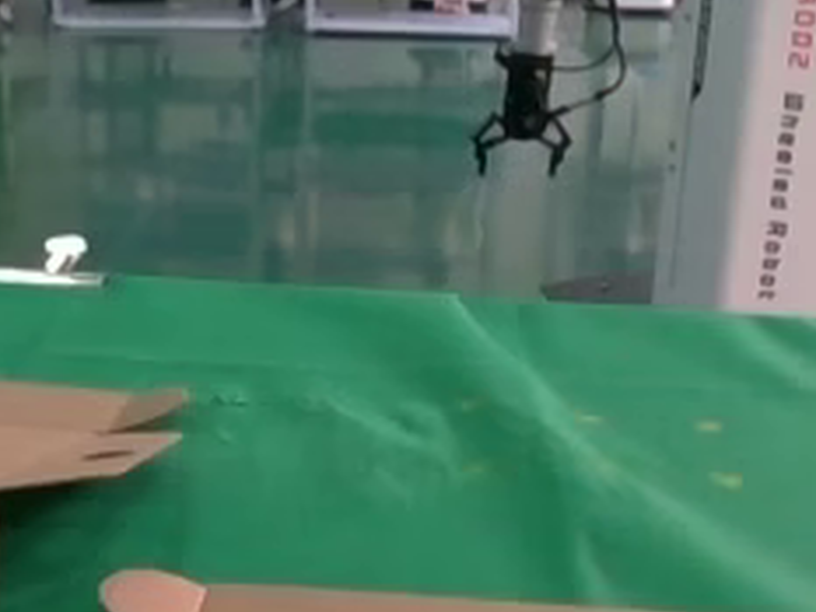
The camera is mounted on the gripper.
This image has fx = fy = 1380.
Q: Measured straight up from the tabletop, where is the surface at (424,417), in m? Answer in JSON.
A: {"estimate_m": 0.000}
